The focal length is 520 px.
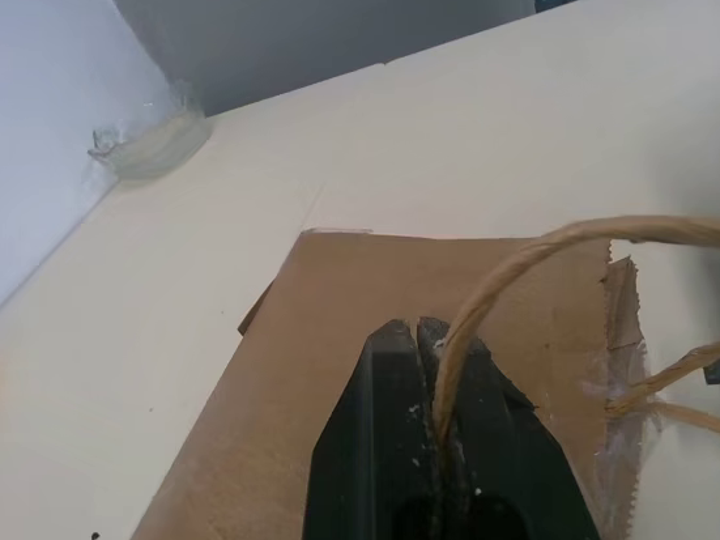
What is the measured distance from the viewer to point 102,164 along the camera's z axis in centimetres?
74.2

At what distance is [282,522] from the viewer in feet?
0.357

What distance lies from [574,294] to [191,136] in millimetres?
672

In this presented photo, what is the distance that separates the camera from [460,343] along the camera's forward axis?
70 mm

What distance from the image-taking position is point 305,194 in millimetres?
481

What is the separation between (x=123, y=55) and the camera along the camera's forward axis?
2.632 ft

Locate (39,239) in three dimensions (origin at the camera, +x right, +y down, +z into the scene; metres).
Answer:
(-0.407, -0.038, 0.665)

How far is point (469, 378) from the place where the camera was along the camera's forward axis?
67 mm

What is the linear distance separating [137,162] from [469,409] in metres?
0.726

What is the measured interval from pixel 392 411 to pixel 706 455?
0.582ft

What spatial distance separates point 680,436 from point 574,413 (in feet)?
0.403

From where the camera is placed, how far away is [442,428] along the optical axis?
0.064 m

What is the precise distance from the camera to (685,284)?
0.791ft

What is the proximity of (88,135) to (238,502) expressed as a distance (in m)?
0.751

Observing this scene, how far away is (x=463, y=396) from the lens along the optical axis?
6.5 cm

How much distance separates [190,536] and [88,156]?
0.737 metres

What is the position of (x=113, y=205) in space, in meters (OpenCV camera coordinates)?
(-0.336, -0.087, 0.714)

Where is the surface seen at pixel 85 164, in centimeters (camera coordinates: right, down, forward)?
(-37.9, -14.6, 72.6)
